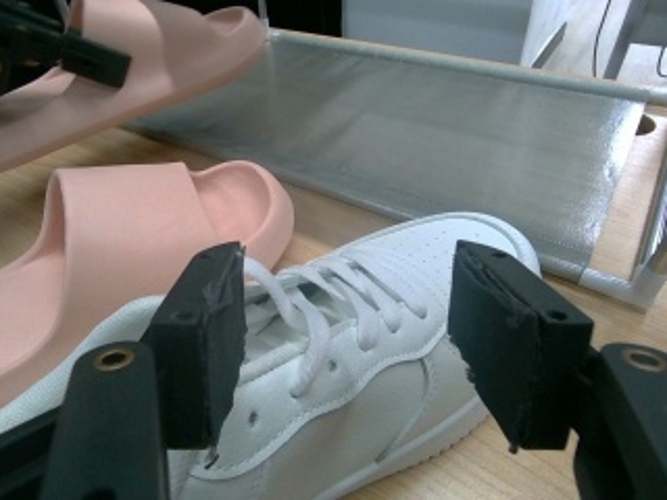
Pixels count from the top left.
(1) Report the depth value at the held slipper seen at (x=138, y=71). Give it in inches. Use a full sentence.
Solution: In this image, the depth of the held slipper seen at (x=138, y=71) is roughly 12.1 inches.
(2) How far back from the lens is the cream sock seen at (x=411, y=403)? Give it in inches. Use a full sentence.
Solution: I don't see the cream sock anywhere in the frame.
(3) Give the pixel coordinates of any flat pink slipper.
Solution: (x=76, y=271)
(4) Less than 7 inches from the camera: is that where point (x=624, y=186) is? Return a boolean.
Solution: False
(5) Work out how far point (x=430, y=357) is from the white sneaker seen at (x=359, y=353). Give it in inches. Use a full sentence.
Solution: The actual distance between point (x=430, y=357) and the white sneaker seen at (x=359, y=353) is close to 1.3 inches.
